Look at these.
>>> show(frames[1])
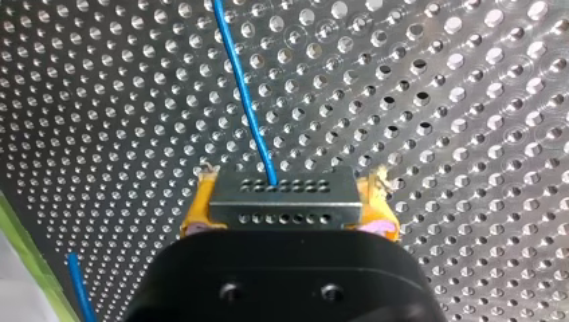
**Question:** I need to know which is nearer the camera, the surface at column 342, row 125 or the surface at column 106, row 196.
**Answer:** the surface at column 342, row 125

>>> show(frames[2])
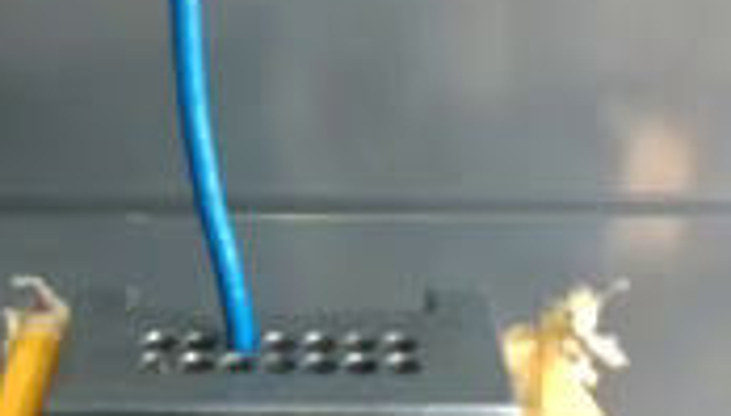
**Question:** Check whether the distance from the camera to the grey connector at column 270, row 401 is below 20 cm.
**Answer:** Yes

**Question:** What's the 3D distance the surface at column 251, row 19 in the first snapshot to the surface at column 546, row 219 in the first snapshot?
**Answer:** Close to 23.0 cm.

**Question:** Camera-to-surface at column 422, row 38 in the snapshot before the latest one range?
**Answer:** 22.9 cm.

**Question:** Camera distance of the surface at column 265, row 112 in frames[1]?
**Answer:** Estimated at 28.6 cm.

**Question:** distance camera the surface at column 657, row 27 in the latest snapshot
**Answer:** Maybe 21.0 cm.

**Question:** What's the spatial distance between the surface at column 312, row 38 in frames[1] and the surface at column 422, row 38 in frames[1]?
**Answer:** Just about 6.4 cm.

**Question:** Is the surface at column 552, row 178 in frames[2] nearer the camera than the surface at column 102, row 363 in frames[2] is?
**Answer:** No

